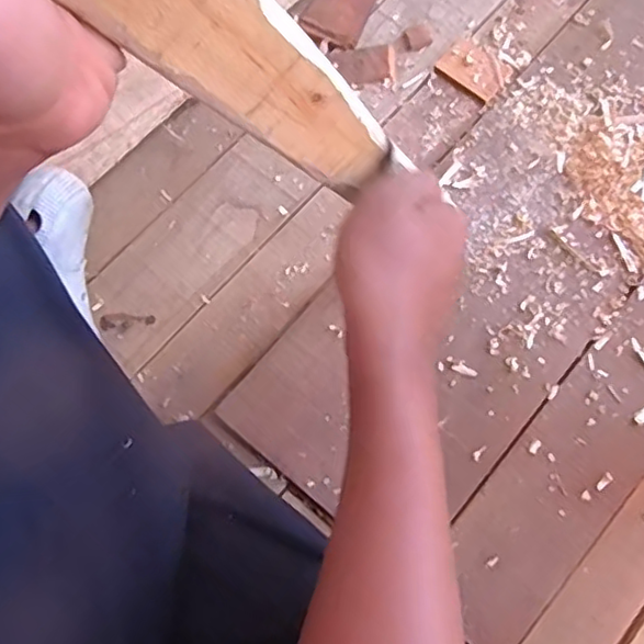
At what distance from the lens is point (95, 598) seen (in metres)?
0.417

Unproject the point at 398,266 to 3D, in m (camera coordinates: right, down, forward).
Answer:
(0.039, -0.028, 0.332)

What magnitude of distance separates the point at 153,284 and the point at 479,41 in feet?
1.261

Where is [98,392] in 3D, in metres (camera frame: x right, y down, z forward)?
(-0.133, 0.041, 0.409)

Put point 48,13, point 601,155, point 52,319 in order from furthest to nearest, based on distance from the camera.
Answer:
point 601,155
point 52,319
point 48,13

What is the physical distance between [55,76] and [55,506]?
0.295m

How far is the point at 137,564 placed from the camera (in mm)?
424

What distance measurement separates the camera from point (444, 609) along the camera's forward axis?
288mm

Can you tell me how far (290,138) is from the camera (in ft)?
0.997

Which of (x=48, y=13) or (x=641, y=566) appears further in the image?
(x=641, y=566)

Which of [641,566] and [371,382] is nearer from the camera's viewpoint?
[371,382]

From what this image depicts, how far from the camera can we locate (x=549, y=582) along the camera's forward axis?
0.515m

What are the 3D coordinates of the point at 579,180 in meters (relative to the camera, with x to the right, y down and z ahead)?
(0.229, -0.126, 0.578)

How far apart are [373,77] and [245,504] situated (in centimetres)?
39.9

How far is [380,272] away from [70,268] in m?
0.264

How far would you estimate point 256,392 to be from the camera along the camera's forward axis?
1.767ft

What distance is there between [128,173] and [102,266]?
0.286 ft

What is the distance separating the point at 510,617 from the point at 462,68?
0.471 metres

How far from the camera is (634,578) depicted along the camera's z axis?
51.4 cm

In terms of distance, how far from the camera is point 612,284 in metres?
0.558

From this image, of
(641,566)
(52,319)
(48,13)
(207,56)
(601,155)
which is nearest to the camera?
(48,13)

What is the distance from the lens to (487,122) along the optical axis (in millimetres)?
601

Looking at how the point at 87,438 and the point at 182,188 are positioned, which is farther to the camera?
the point at 182,188
